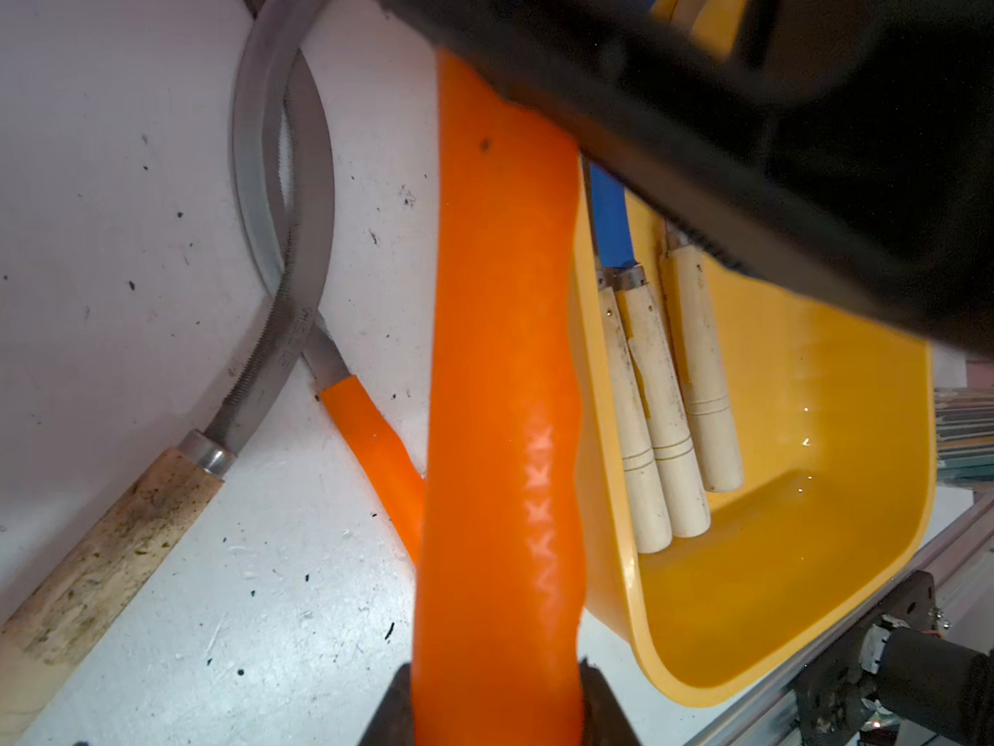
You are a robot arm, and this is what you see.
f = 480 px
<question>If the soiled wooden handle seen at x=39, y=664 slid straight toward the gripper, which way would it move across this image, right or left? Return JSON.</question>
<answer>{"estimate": "right"}</answer>
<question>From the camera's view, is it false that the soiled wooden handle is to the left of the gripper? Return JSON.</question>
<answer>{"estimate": "no"}</answer>
